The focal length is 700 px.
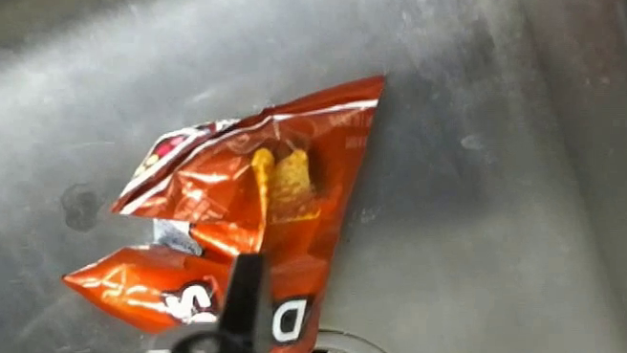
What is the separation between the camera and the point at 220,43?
1.064ft

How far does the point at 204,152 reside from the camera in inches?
11.04

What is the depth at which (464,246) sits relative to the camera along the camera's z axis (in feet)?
1.166

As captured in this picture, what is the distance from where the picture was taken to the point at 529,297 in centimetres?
36.2

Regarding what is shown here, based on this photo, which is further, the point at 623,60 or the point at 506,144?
the point at 506,144

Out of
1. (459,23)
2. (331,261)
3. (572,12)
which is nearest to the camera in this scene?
(572,12)

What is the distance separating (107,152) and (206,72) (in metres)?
0.064

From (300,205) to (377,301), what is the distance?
0.093 meters

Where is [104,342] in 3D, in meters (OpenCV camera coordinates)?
(-0.112, 0.090, 0.376)

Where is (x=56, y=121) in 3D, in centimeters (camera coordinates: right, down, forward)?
(-12.2, -2.6, 33.6)

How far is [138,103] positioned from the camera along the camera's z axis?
0.334 meters

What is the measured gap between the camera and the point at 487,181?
34.3cm

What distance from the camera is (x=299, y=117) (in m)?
0.299

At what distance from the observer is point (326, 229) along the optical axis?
0.319 meters

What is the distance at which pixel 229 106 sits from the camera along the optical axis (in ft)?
1.097

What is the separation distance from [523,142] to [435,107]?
46 mm

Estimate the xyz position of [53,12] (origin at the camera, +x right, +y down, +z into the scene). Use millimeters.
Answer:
(-117, -73, 319)

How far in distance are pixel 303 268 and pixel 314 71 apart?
0.302ft

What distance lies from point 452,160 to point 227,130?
0.117 metres

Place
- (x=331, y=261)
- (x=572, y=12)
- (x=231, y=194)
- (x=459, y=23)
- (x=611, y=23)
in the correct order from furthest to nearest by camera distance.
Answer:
(x=331, y=261) → (x=459, y=23) → (x=231, y=194) → (x=572, y=12) → (x=611, y=23)

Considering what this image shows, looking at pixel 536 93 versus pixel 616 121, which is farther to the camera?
pixel 536 93

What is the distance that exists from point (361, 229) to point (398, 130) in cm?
5.5

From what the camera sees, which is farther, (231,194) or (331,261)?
(331,261)
